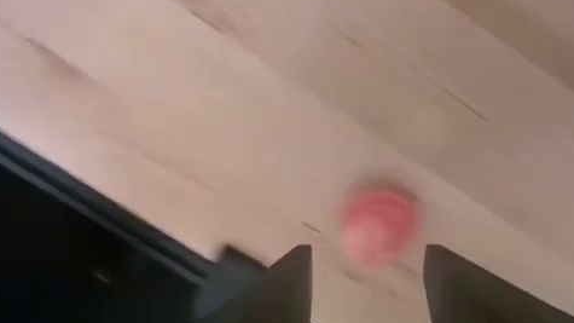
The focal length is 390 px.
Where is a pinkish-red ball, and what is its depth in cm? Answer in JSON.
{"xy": [380, 225], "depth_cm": 15.0}
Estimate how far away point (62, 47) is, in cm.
15.7
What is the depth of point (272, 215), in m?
0.176
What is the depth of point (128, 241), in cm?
20.6
